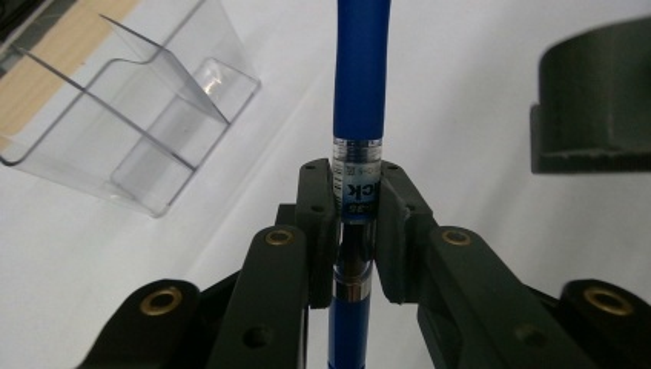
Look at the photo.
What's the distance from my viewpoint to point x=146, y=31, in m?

The depth is 0.199 m.

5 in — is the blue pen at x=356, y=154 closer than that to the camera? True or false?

True.

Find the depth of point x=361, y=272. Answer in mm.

Approximately 106 mm.

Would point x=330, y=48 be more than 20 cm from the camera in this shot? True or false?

True.

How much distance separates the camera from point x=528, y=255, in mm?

I'd say 193 mm.

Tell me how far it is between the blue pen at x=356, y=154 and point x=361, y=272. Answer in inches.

Roughly 1.5 in in a straight line.

